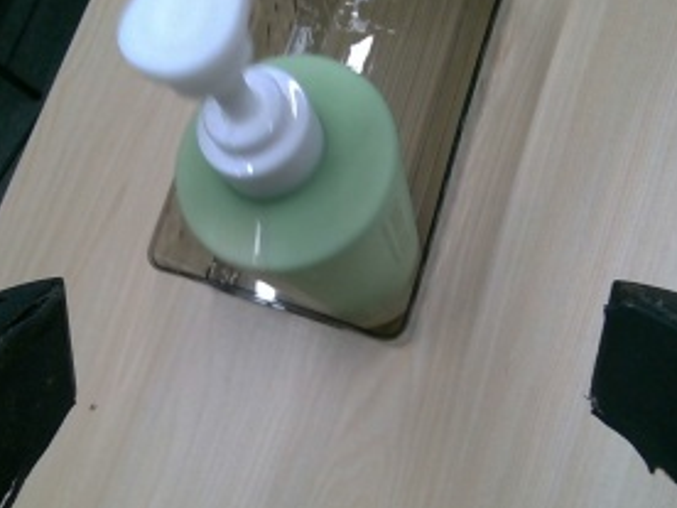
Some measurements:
(1) distance from camera to the spot at <506, 141>? In cm, please. Answer in JSON.
Solution: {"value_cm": 35.7}
(2) Find the depth of the spot at <349, 479>. In cm, please. Answer in JSON.
Solution: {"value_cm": 33.0}
(3) Roughly how far is the spot at <437, 219> from the spot at <445, 354> in the actual scene? In cm, please. Answer in JSON.
Solution: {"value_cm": 8.7}
(4) In this photo, does the spot at <428, 315> lie less than 50 centimeters from the point the shot was taken from? Answer in JSON.
Solution: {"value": true}
(5) Which lies at the greater depth: the spot at <565, 494> or the spot at <437, 219>? Answer in JSON.
Solution: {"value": "spot at <437, 219>"}
(6) Camera distance of the spot at <374, 413>? In cm, please. Answer in JSON.
Solution: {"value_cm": 33.6}
(7) Tell me the distance between the spot at <374, 413> and the spot at <565, 494>. In cm, please. Answer in JSON.
Solution: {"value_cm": 11.4}
